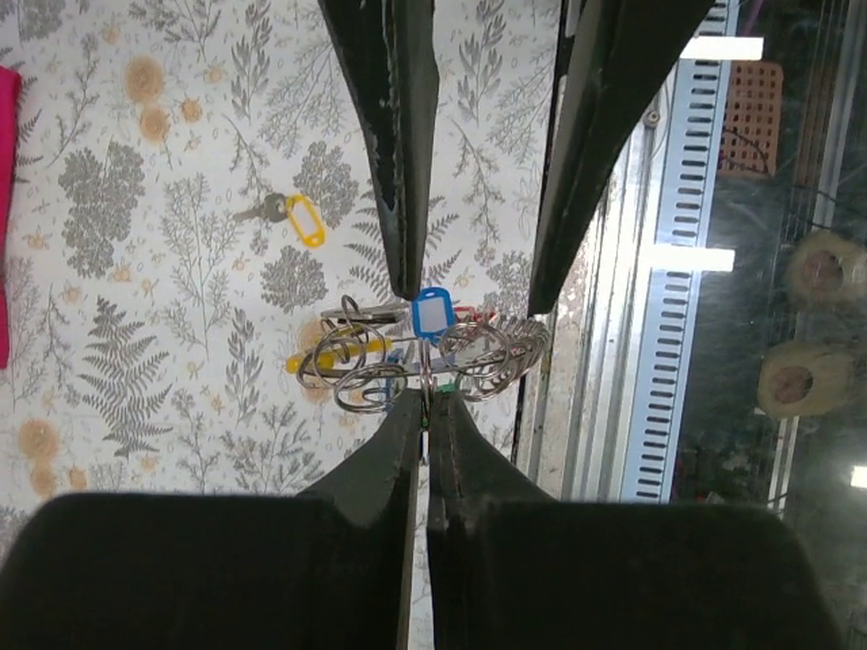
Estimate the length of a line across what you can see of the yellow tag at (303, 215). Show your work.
Actual size ≈ 5.0 cm
Edge pixels: (293, 195), (318, 245)
Size in pixels = sqrt((318 - 293)^2 + (245 - 195)^2) = 56 px
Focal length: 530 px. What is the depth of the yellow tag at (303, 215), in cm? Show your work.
Distance = focal length * actual size / size in pixels = 530 * 5.0 / 56 = 47.3 cm
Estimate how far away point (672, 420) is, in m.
0.434
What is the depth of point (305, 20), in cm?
45.0
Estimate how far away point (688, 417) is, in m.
0.432
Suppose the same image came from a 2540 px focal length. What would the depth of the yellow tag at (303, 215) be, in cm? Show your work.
Distance = focal length * actual size / size in pixels = 2540 * 5.0 / 56 = 226.8 cm
